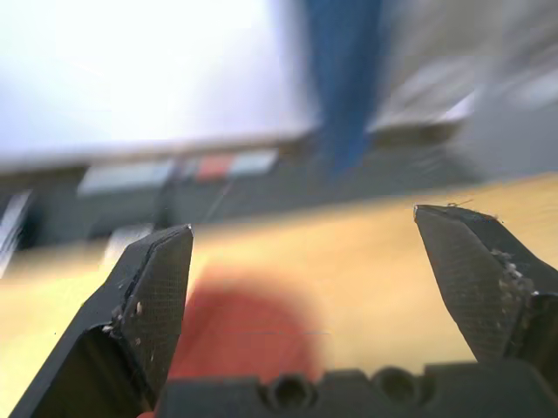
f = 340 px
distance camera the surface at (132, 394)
Its depth is about 68 millimetres.
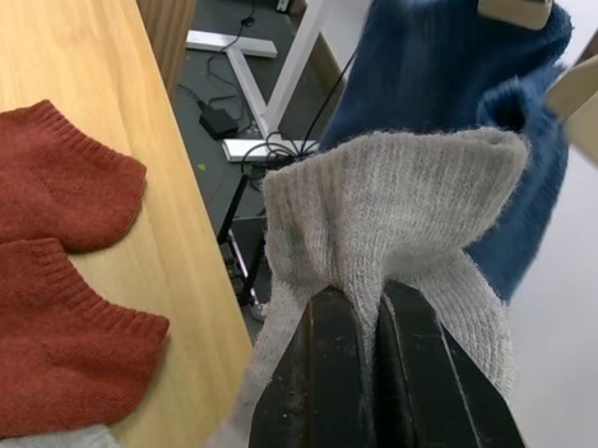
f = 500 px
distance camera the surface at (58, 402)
Its depth is about 195 millimetres.
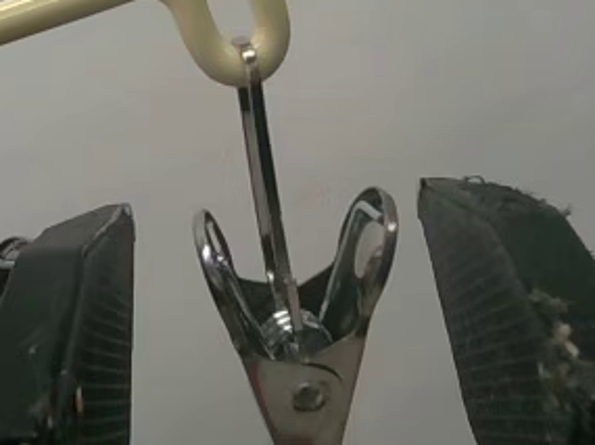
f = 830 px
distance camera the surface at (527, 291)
Its depth is about 76 millimetres.
